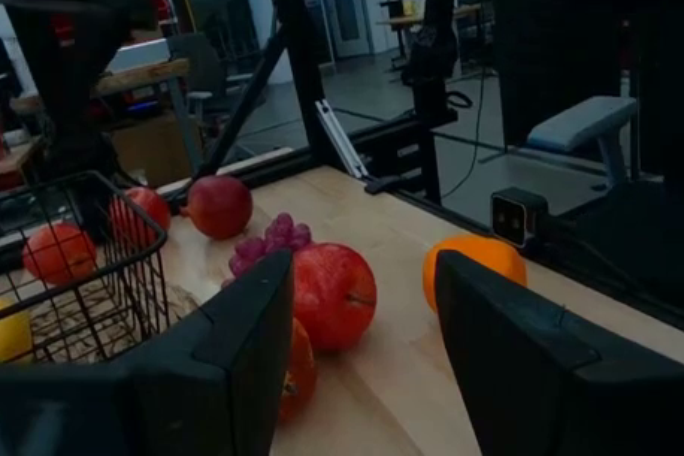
| in-plane offset from the gripper axis to the fruit near 333,308 | Left by 0.8 centimetres; down by 14.6 centimetres. |
| the fruit near 333,308 depth along approach from fingertips | 20.7 centimetres. |
